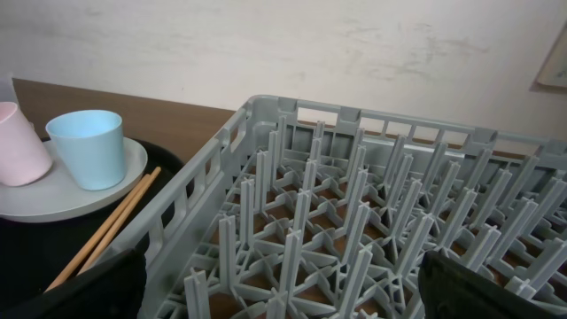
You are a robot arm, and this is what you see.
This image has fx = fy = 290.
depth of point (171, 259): 24.6 centimetres
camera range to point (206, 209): 30.5 centimetres
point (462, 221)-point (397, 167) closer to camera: Point (462, 221)
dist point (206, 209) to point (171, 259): 6.9 centimetres
